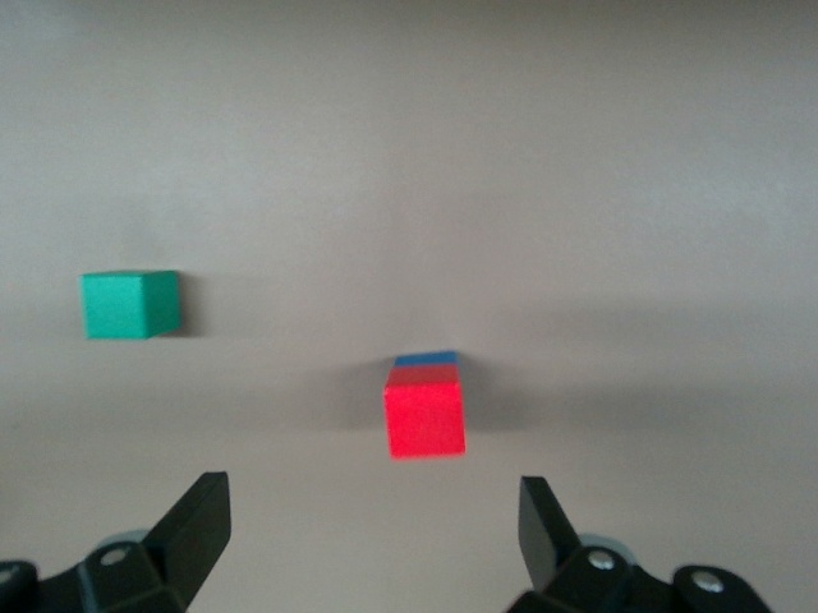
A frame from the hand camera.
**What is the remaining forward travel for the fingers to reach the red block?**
Around 5.8 in

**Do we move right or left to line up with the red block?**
Right

